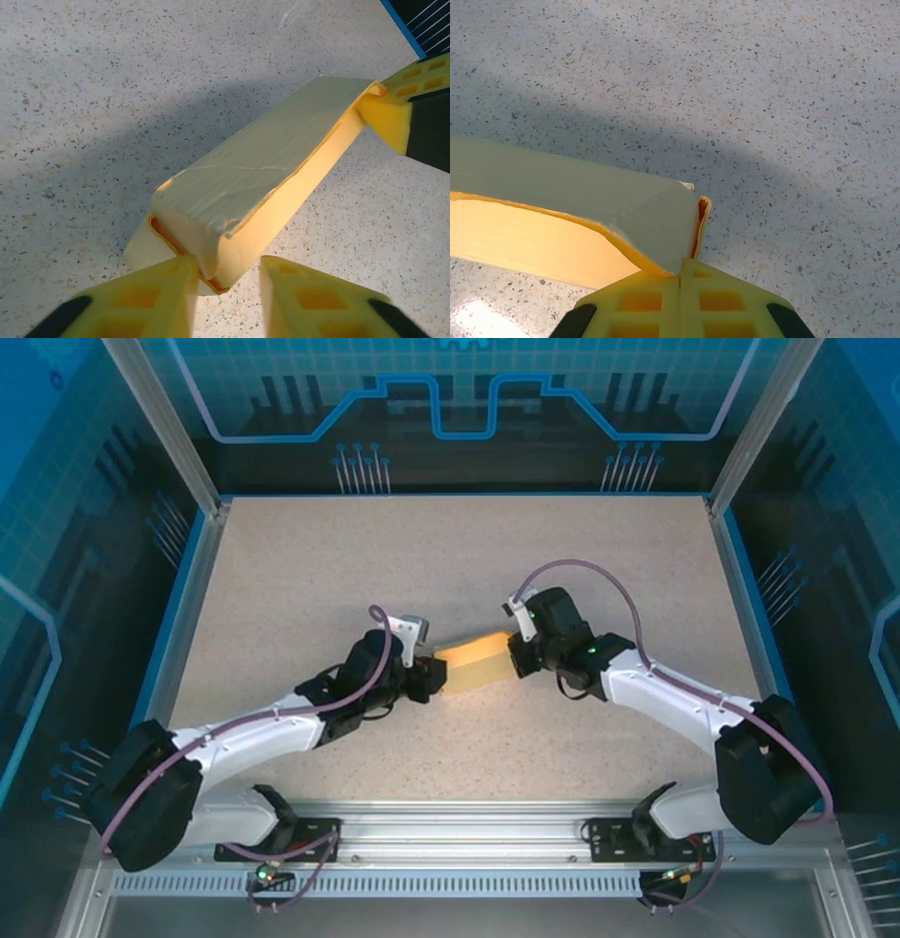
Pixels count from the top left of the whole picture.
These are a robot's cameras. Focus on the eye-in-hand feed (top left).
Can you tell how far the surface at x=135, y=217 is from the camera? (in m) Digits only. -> 0.195
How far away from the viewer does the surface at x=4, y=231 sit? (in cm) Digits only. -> 16.1
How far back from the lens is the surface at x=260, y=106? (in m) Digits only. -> 0.292
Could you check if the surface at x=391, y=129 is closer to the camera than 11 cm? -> No.
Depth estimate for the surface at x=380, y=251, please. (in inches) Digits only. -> 11.1
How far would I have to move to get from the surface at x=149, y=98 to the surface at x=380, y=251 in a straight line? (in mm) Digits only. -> 275
